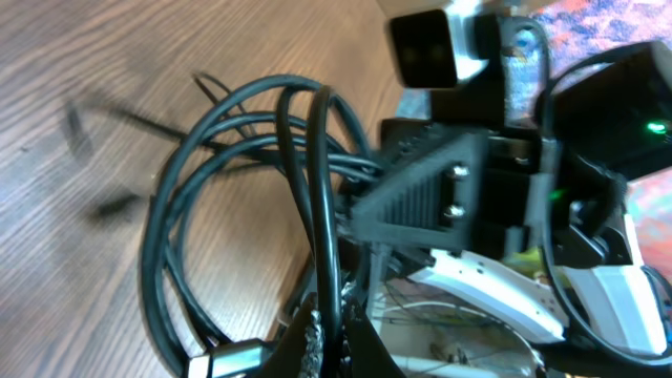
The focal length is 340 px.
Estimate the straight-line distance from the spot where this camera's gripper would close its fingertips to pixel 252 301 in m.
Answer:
0.346

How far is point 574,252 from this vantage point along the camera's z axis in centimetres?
25.3

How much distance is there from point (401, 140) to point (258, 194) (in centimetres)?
29.6

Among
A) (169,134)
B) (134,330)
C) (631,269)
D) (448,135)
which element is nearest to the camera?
(448,135)

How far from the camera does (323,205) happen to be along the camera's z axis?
0.084 metres

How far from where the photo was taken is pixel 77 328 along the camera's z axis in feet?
0.943

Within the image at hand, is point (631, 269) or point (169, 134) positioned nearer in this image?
point (631, 269)

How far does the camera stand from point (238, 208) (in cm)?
41.8

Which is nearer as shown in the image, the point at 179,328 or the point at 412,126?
the point at 412,126

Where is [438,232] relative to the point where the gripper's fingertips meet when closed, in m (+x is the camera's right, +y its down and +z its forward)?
(0.051, -0.012, 0.074)

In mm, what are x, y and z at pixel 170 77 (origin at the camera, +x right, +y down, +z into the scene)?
(-188, -127, 383)

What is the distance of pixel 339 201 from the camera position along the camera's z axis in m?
0.147

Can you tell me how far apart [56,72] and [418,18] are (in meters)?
0.326

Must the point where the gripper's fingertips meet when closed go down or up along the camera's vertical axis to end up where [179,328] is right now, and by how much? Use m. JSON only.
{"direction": "down", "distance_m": 0.102}

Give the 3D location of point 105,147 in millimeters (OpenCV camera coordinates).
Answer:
(-222, -40, 325)

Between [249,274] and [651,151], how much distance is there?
0.382 m

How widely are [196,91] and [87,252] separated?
208 mm

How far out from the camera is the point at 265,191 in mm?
450

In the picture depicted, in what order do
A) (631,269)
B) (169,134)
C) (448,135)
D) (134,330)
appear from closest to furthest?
(448,135)
(631,269)
(134,330)
(169,134)

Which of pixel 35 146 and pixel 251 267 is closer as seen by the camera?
pixel 35 146

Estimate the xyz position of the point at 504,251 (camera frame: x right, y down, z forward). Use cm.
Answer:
(8.4, 3.1, 17.1)

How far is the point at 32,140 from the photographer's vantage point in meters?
0.286

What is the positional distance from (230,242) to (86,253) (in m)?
0.141

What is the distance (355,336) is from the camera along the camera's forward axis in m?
0.068

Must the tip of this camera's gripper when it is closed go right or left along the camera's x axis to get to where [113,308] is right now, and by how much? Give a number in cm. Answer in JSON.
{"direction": "left", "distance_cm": 20.3}

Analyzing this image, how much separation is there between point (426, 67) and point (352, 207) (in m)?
0.091

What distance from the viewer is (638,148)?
19.5cm
